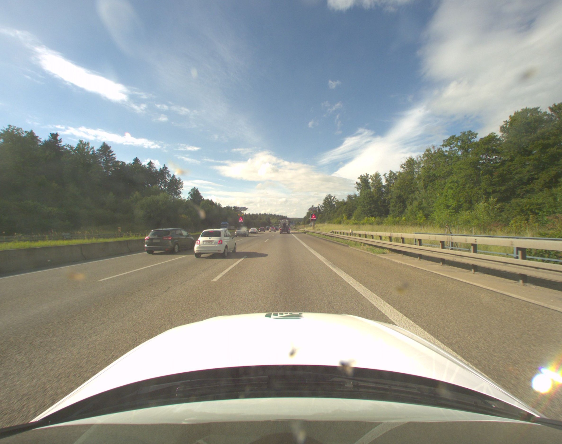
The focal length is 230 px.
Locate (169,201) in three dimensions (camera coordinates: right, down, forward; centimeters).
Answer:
(-3207, -573, 6588)

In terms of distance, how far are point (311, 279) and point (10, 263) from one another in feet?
37.4

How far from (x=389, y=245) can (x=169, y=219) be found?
63.6m

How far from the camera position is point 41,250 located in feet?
32.3

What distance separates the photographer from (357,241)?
53.9ft

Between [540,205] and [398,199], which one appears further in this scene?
[398,199]

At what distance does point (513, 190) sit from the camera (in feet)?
142

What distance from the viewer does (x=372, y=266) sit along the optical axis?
8.74 meters

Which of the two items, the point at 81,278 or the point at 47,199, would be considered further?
the point at 47,199

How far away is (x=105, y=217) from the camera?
175 feet

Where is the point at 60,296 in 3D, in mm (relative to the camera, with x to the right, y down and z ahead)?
(-5219, 1749, 5394)

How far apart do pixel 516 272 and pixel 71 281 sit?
11834 millimetres

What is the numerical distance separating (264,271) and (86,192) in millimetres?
88237

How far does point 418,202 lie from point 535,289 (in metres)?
69.1

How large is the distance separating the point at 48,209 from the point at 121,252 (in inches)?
1911

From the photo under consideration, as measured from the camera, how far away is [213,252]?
34.9 feet

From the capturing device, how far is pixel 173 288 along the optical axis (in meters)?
6.09

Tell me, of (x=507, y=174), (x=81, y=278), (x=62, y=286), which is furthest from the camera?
(x=507, y=174)

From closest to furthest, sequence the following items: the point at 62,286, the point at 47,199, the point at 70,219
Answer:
the point at 62,286 < the point at 70,219 < the point at 47,199

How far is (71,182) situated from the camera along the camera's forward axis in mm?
72583

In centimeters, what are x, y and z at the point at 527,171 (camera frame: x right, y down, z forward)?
(4362, -882, 4075)

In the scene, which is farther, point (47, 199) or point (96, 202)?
point (96, 202)

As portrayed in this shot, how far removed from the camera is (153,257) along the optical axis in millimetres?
12766
